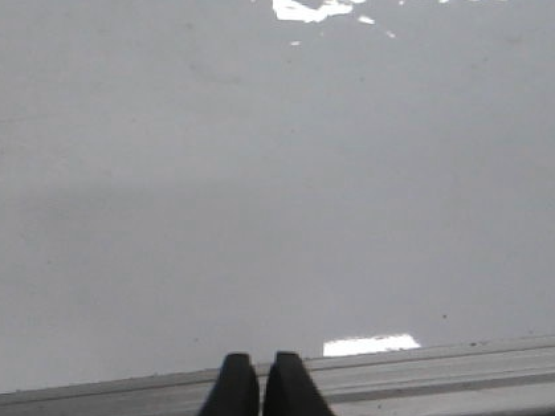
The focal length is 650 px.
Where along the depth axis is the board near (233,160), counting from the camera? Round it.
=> ~18 centimeters.
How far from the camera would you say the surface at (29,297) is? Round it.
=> ~18 centimeters.
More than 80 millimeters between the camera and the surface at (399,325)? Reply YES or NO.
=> YES.
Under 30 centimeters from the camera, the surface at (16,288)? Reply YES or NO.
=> YES.
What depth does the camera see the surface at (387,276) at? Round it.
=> ~17 centimeters.
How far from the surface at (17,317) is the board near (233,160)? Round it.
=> ~7 centimeters.
